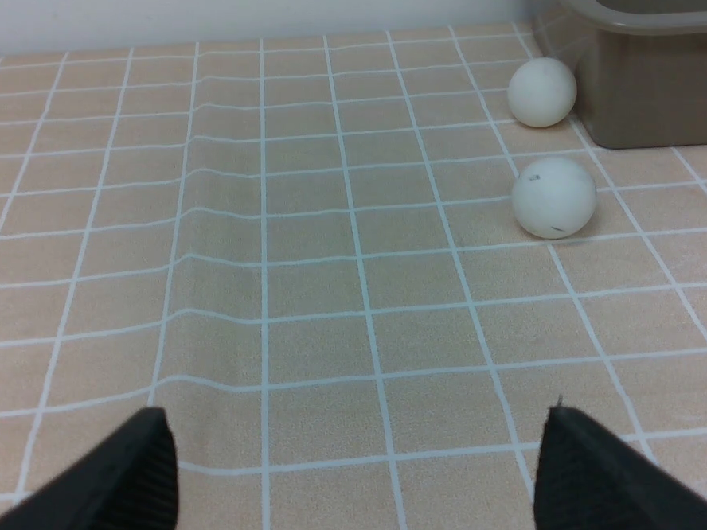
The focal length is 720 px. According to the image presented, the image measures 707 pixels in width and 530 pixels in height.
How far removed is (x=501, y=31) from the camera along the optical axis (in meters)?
0.55

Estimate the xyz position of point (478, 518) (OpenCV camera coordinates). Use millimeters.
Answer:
(44, 90, 253)

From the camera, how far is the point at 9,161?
433 mm

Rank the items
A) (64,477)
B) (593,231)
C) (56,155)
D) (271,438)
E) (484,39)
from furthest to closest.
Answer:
(484,39) → (56,155) → (593,231) → (271,438) → (64,477)

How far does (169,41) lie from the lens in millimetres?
562

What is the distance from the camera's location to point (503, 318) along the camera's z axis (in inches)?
12.83

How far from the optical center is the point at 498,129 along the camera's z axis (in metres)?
0.45

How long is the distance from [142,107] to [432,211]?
21.7 centimetres

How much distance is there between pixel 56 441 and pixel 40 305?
8.3cm

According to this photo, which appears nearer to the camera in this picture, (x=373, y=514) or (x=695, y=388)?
(x=373, y=514)

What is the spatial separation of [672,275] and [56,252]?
30.4cm

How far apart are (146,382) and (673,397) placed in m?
0.22

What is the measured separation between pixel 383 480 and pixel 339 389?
46 mm

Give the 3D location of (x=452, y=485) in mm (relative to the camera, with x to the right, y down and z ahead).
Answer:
(36, 81, 263)

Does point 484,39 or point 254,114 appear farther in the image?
point 484,39

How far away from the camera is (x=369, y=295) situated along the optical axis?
1.108 ft

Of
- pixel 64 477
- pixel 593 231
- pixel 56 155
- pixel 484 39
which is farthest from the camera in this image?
pixel 484 39

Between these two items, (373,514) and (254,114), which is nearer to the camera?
(373,514)

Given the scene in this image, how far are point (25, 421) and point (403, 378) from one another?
15.5 cm

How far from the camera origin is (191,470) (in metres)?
0.27

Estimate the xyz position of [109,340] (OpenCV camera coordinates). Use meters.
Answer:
(-0.109, 0.034, 0.320)

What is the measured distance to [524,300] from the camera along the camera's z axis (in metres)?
0.34

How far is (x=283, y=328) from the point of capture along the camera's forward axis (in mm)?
322
